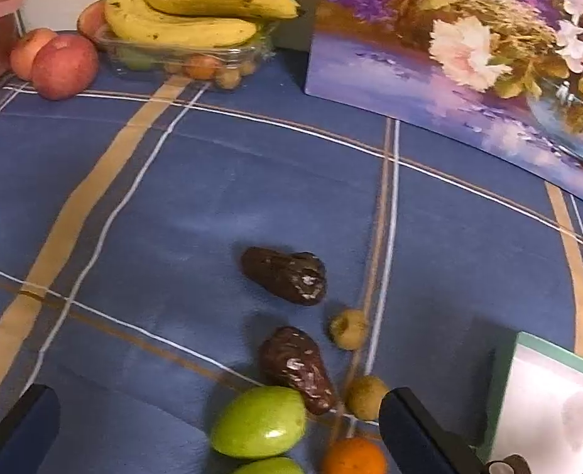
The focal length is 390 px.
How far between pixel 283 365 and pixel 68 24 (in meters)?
0.538

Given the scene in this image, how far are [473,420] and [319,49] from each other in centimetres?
34.0

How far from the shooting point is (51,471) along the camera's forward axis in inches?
6.28

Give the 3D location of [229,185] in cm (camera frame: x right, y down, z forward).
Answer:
(-4.7, -4.0, 29.4)

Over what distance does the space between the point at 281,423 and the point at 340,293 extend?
102 millimetres

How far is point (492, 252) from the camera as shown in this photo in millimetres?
294

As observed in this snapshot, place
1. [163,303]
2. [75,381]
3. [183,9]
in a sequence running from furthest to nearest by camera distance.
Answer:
[183,9], [163,303], [75,381]

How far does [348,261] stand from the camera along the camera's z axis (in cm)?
26.9

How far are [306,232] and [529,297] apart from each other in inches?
7.67

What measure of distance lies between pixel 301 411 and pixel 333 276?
0.101 meters

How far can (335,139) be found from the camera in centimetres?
34.2

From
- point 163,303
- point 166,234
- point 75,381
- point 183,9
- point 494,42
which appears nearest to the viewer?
point 75,381

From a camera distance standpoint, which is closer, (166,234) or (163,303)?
(163,303)

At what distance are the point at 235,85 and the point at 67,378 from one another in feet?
1.016

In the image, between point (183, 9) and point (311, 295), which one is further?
point (183, 9)

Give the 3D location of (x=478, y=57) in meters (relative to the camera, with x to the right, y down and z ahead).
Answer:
(0.188, -0.174, 0.315)

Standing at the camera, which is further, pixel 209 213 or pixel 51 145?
pixel 51 145

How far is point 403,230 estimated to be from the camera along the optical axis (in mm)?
292

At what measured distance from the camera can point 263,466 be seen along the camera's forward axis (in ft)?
0.542

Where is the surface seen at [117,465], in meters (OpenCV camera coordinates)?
(-0.093, 0.128, 0.171)

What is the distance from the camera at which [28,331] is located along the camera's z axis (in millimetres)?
205

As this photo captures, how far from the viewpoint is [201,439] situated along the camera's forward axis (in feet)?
0.623

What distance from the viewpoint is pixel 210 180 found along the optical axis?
11.61 inches
